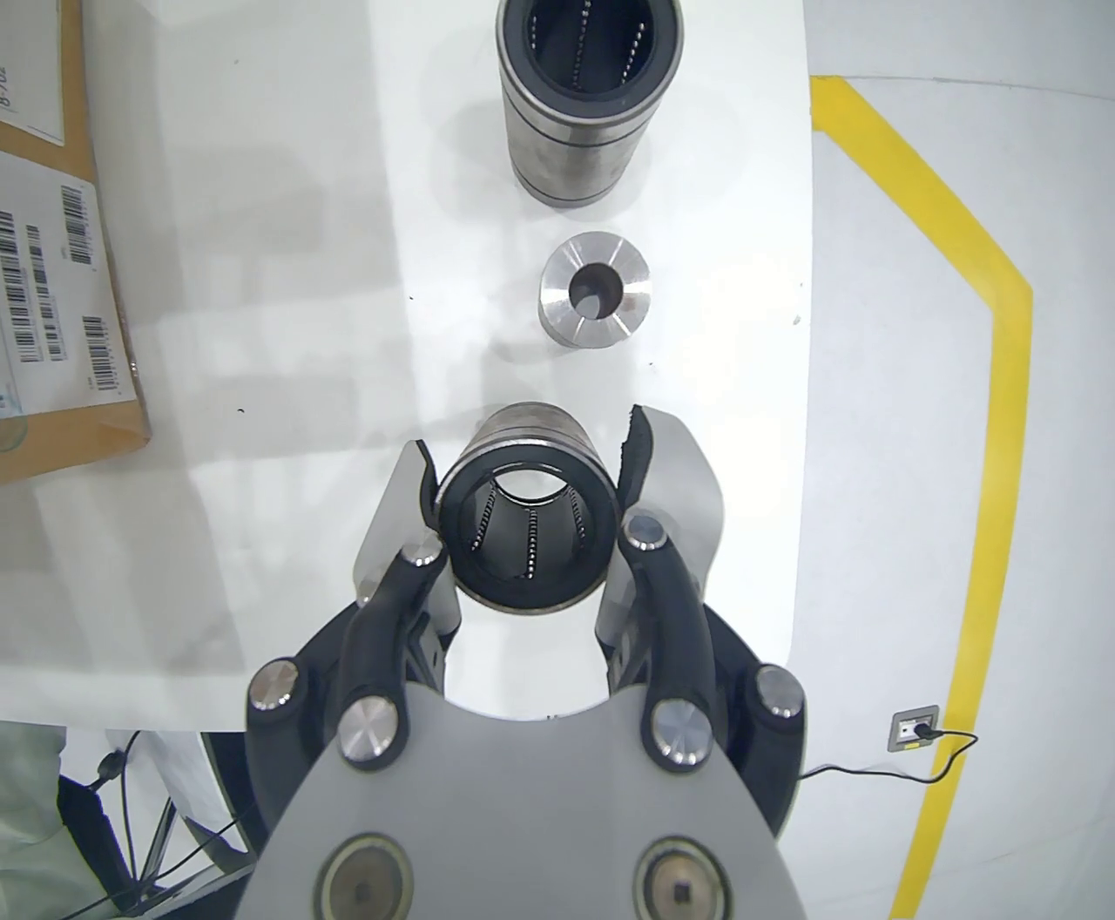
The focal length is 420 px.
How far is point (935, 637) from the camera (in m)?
0.870
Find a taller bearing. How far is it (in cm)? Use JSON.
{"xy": [587, 96], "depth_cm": 11.0}
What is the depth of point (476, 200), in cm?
17.8
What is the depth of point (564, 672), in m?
0.233
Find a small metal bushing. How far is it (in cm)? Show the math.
Location: (594, 294)
Edges: (594, 231), (594, 348)
Size in pixels = 348 - 231 = 117 px
Real size ~ 3.8 cm
Depth = focal length * real size / size in pixels = 420 * 3.8 / 117 = 13.6 cm
